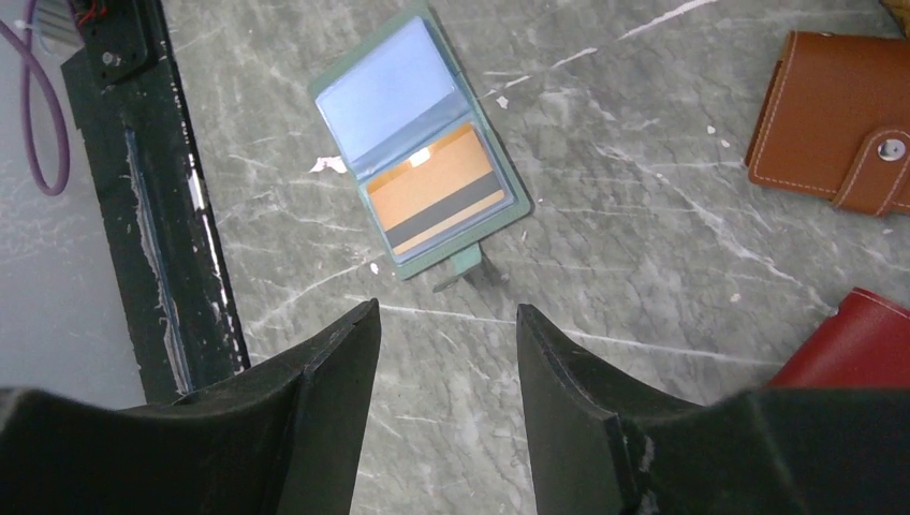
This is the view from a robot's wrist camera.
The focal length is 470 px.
<question>Which sideways error, left or right from the camera's view, does the gripper have when the brown wallet located at <828, 147> is the reference?</question>
<answer>Left</answer>
<question>Which arrow key, right or left, moves a cursor on this image from the red wallet located at <854, 353> toward the tan credit card located at <440, 187>?</question>
<answer>Left</answer>
<question>If the tan credit card located at <440, 187> were in the middle of the frame, which direction, left or right, would the camera turn to put the brown wallet located at <828, 147> there instead?</question>
<answer>Right</answer>
<question>Suppose the photo is turned upside down. Does the red wallet located at <854, 353> end up nearer the bottom than the tan credit card located at <440, 187>?</question>
<answer>No</answer>
